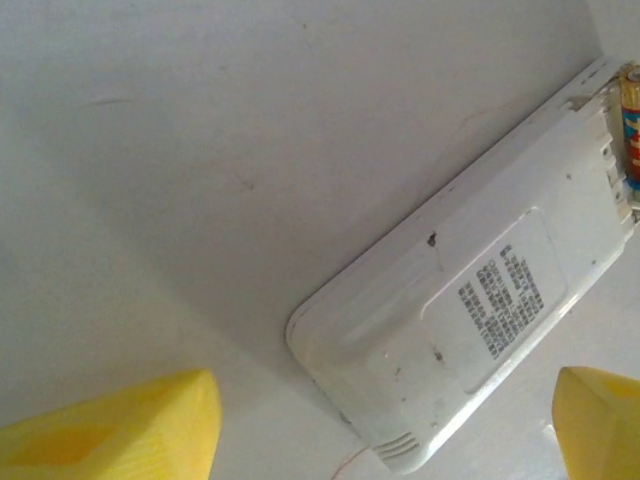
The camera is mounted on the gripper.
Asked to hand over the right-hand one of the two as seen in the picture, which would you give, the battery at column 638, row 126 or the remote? the battery
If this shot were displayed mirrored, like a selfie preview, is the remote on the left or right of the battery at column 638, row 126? right
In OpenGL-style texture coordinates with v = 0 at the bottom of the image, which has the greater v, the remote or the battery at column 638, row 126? the battery
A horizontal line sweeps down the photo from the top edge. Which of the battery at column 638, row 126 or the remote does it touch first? the battery
